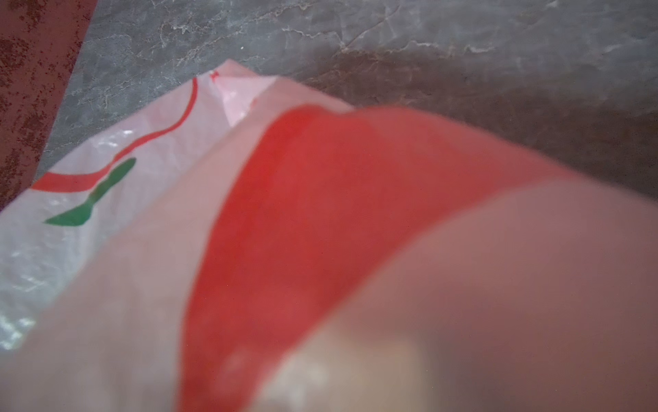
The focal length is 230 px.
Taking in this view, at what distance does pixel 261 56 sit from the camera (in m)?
0.19

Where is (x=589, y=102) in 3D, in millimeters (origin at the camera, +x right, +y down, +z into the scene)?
(140, -48, 122)

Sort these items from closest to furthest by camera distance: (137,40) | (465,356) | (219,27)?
(465,356)
(219,27)
(137,40)

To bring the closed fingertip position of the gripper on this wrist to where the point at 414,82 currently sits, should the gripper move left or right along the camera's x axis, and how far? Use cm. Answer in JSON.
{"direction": "right", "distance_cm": 6.0}

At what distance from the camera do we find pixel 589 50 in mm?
126

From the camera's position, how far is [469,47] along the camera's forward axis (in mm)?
144

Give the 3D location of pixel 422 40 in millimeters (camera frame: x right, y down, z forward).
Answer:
(65, -99, 154)

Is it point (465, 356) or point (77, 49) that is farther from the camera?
point (77, 49)

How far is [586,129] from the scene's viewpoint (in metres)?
0.12

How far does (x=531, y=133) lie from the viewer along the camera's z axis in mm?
128

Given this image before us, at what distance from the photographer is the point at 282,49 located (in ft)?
0.61

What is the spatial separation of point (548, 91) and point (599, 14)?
46 mm

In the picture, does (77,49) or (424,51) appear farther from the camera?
(77,49)

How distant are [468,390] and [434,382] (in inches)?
1.01

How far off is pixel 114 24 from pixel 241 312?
13.36 inches

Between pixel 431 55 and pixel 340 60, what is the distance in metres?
0.06

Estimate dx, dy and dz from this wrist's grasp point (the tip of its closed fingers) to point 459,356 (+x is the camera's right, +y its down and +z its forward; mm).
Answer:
(50, 3, -10)

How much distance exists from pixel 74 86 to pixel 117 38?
7.5 cm

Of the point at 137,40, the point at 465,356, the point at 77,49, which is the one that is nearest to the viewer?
the point at 465,356

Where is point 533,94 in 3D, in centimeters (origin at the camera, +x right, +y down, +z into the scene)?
(11.7, -5.5, 13.0)

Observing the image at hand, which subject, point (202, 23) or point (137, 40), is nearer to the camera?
point (202, 23)

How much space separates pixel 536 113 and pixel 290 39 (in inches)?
6.79

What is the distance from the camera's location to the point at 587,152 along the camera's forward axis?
12.0 centimetres

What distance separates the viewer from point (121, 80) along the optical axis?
0.24m

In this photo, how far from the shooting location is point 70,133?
0.836ft

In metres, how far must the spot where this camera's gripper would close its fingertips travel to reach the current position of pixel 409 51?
0.17
